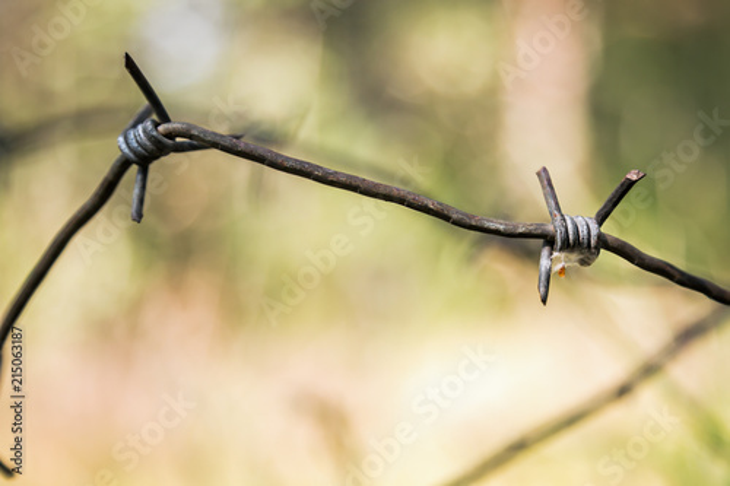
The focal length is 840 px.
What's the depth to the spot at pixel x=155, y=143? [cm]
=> 16.1 cm
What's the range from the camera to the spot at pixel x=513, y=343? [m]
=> 0.217 m
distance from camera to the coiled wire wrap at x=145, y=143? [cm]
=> 16.2 cm
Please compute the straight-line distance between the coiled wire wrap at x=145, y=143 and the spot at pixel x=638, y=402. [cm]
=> 13.6 cm
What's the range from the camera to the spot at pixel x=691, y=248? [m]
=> 0.217 m
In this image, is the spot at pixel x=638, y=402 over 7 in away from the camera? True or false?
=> true
